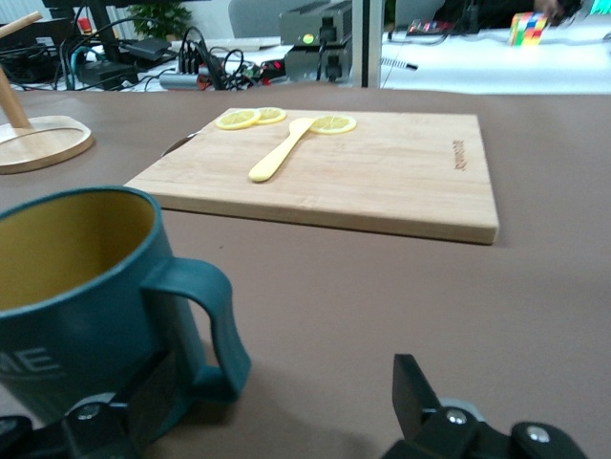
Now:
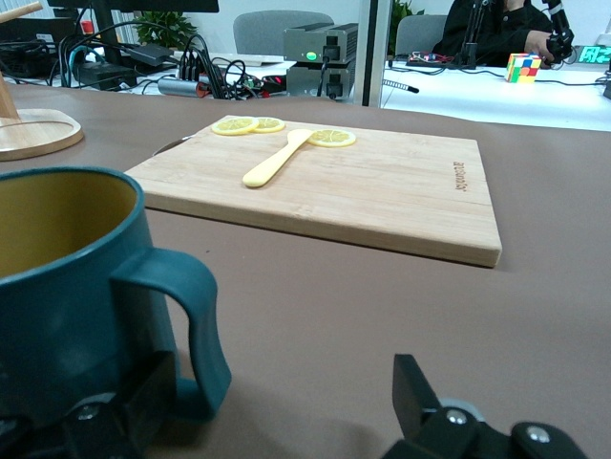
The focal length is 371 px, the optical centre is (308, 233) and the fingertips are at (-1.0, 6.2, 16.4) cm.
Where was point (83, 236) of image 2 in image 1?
[111, 252]
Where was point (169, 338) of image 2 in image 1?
[193, 334]
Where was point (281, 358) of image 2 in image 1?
[295, 343]
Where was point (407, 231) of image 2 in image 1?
[407, 215]
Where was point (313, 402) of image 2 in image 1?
[326, 380]
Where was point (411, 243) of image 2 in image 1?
[412, 226]
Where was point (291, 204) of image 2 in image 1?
[296, 196]
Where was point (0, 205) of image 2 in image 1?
[33, 228]
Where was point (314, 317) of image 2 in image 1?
[324, 303]
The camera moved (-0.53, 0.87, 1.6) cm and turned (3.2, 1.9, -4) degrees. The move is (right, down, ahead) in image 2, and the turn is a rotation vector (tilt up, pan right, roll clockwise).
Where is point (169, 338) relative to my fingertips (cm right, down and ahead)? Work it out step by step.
Same point in image 1: (193, 334)
Lens distortion: small, but the shift is too small to rely on once the turn is undone
Depth ≈ 15.2 cm
Right of the camera = (x − centre x) × depth ÷ focal length = (169 − 308) × 15.2 ÷ 371 = -5.7 cm
Down from the camera = (y − centre y) × depth ÷ focal length = (338 − 233) × 15.2 ÷ 371 = 4.3 cm
Offset = (right, down, depth) − fingertips = (-5.7, 4.3, 15.2) − (-1.0, 6.2, 16.4) = (-4.7, -1.9, -1.2) cm
If I closed now, would that point be between the fingertips? no
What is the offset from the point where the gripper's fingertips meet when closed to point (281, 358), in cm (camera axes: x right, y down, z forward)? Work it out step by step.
Same point in image 1: (295, 343)
Lens distortion: small
Corrected for the turn = (295, 343) rotated by (-3.2, -1.9, 4) degrees = (274, 365)
Parallax in x = 274 − 281 = -7 px, too small to triangulate
Depth ≈ 19.2 cm
Right of the camera = (x − centre x) × depth ÷ focal length = (281 − 308) × 19.2 ÷ 371 = -1.4 cm
Down from the camera = (y − centre y) × depth ÷ focal length = (358 − 233) × 19.2 ÷ 371 = 6.5 cm
Offset = (right, down, depth) − fingertips = (-1.4, 6.5, 19.2) − (-1.0, 6.2, 16.4) = (-0.4, 0.3, 2.8) cm
If I closed now, would that point be between the fingertips? no
